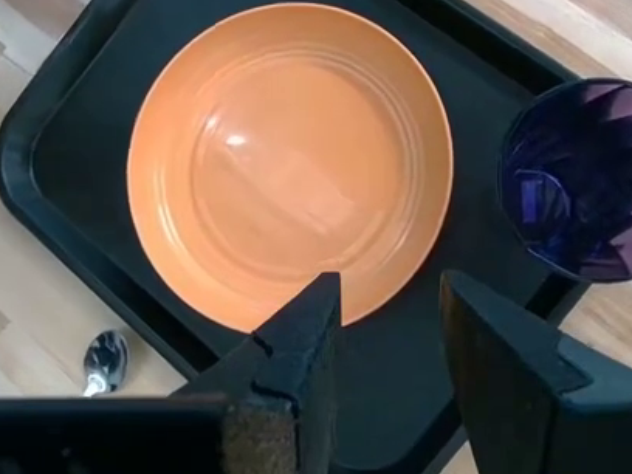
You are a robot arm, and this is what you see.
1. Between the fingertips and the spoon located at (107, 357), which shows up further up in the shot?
In the shot, the fingertips appear further up.
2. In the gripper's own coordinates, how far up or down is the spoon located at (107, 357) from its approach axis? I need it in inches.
You'd move 7.9 inches down.
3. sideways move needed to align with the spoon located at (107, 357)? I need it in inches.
My estimate is 8.1 inches left.
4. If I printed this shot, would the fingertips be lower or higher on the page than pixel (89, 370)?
The fingertips are higher in the shot.
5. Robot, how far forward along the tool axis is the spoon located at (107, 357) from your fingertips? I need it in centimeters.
Roughly 23.8 centimeters.
